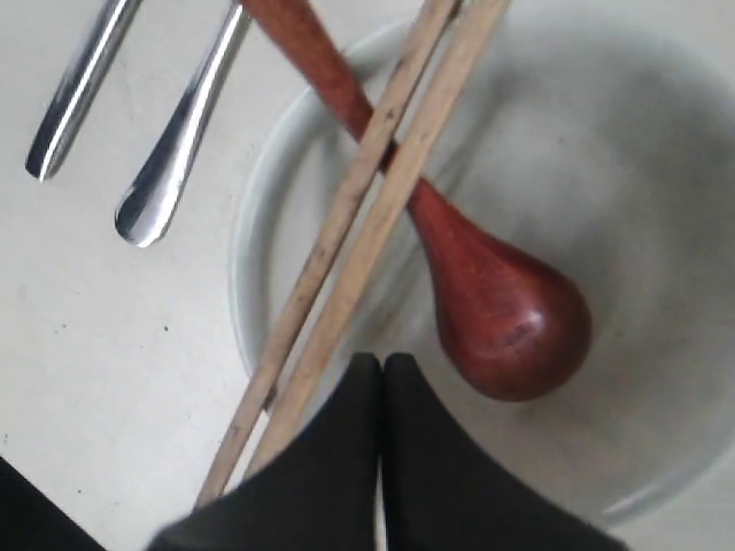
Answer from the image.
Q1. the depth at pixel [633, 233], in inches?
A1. Pixel [633, 233] sits about 6.4 in away.

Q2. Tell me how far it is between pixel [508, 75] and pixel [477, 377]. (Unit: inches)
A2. Straight line: 3.2 in.

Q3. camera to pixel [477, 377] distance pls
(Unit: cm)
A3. Looks like 15.7 cm.

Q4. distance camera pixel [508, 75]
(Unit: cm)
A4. It's roughly 14.9 cm from the lens.

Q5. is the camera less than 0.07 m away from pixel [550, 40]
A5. No

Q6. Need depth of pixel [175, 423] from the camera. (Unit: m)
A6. 0.224 m or so.

